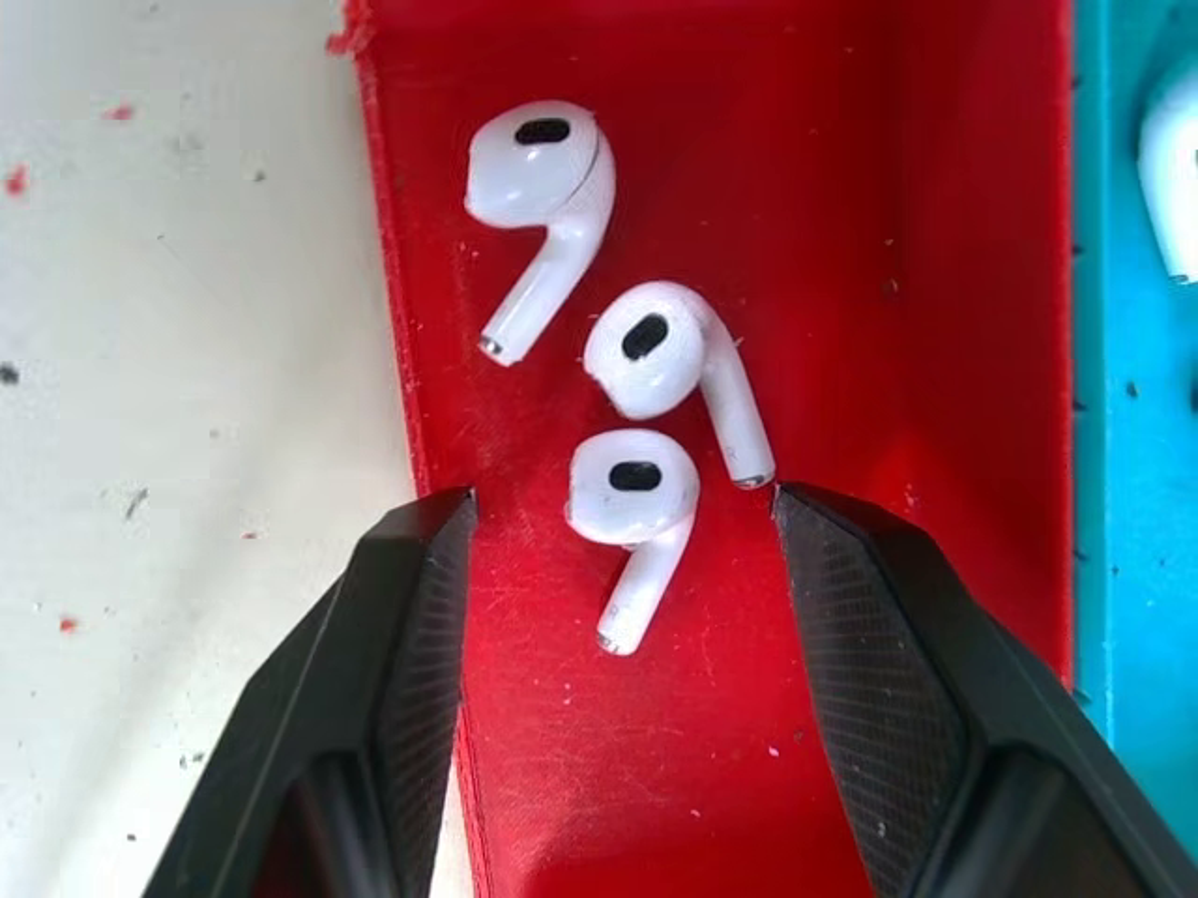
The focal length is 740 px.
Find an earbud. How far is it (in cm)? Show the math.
Pixel: (659, 341)
Endpoints: (617, 301), (766, 481)
Size in pixels = √((766 - 617)² + (481 - 301)²) = 234 px
Physical size ≈ 3.4 cm
Distance from the camera = focal length × physical size / size in pixels = 740 × 3.4 / 234 = 10.8 cm
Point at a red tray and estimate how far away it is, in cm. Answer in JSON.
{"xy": [843, 167], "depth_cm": 10.4}
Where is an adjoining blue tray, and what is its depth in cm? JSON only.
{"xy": [1133, 317], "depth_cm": 10.9}
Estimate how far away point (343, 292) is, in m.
0.106
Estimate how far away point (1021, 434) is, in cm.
8.2
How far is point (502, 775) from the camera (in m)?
0.123
